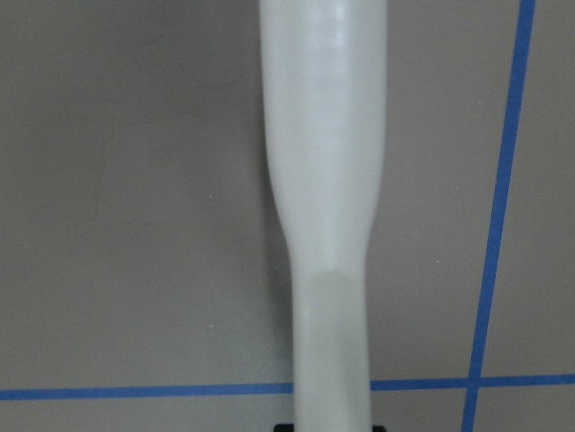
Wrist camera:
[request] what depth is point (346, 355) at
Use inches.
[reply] 5.0 inches from the camera.
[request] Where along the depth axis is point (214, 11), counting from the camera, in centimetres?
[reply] Roughly 26.6 centimetres.
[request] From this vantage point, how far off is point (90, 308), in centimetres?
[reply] It's 32.9 centimetres away.
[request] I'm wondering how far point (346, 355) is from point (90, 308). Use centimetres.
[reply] My estimate is 26.2 centimetres.
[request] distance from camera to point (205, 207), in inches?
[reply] It's 12.0 inches away.
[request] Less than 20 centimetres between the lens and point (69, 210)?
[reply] No
